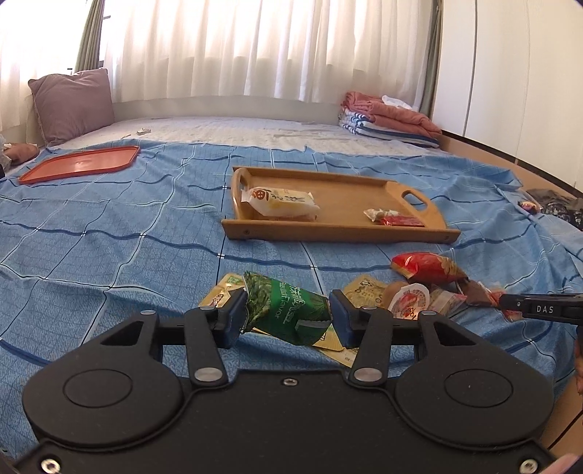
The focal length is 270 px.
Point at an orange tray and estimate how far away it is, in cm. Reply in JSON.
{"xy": [108, 160], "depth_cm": 59.8}
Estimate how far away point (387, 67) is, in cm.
155.2
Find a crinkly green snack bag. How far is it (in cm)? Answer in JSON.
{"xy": [290, 313], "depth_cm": 13.3}
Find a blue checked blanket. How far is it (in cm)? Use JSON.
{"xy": [92, 251], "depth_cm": 26.5}
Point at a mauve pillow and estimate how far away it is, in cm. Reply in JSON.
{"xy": [73, 106], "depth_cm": 93.2}
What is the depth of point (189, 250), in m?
0.295
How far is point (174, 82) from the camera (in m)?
1.384
